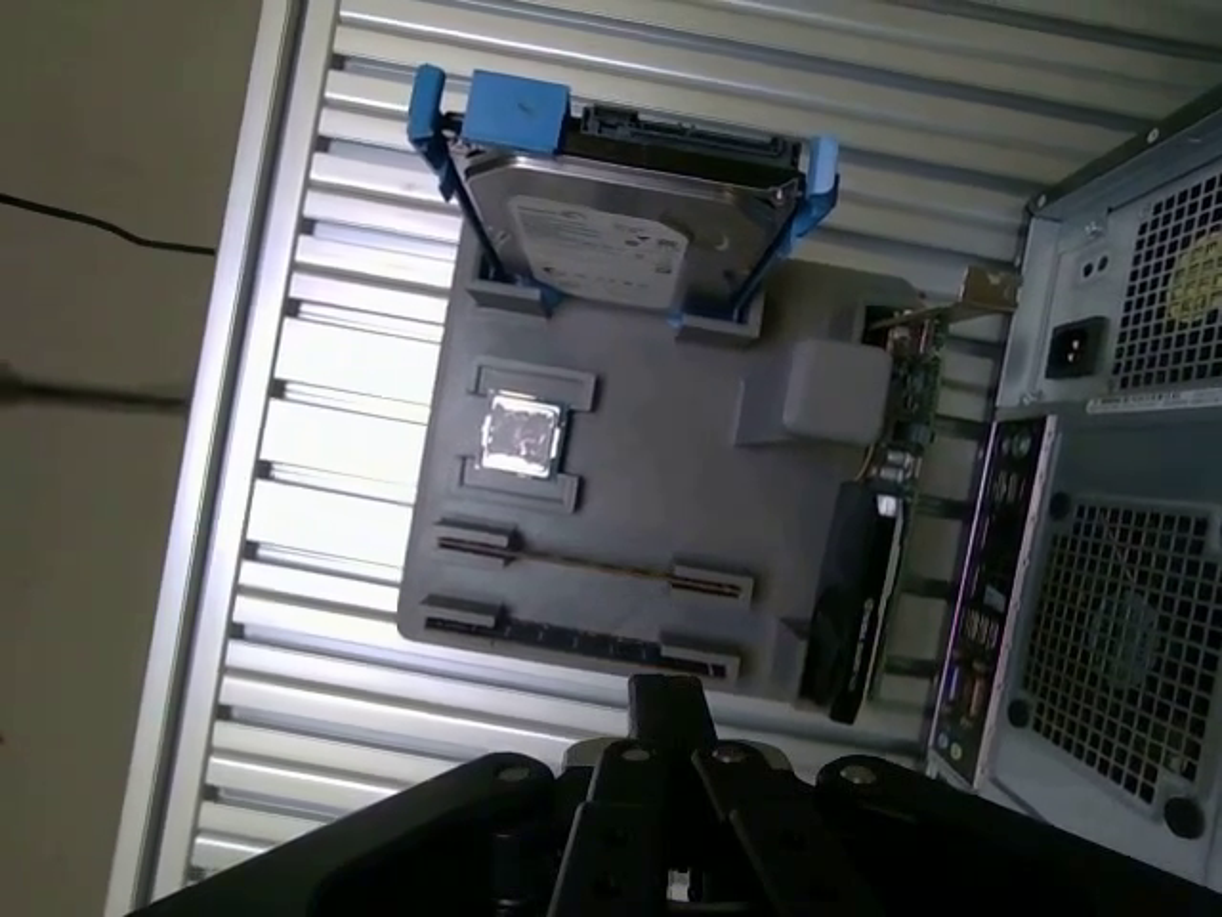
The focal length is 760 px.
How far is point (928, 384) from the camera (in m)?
0.279
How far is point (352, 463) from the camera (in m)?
0.358
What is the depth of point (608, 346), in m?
0.350
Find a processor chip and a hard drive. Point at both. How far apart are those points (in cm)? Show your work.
Processor chip: pixel (524, 428), depth: about 33.9 cm
Hard drive: pixel (604, 205), depth: about 22.6 cm
Offset across the image: about 7.2 cm
Depth offset = 33.9 - 22.6 = 11.3 cm
Total distance = sqrt(offset across the image^2 + depth offset^2) = sqrt(7.2^2 + 11.3^2) = 13.4 cm
